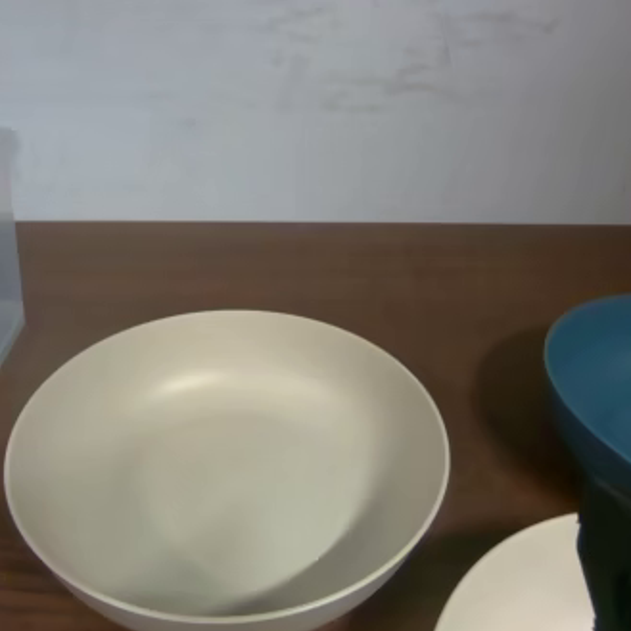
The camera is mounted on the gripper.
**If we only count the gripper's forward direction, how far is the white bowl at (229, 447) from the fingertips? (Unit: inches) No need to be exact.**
The white bowl at (229, 447): 8 in.

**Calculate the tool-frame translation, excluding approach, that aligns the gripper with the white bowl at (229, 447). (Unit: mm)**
Shift 14 mm left and 153 mm down.

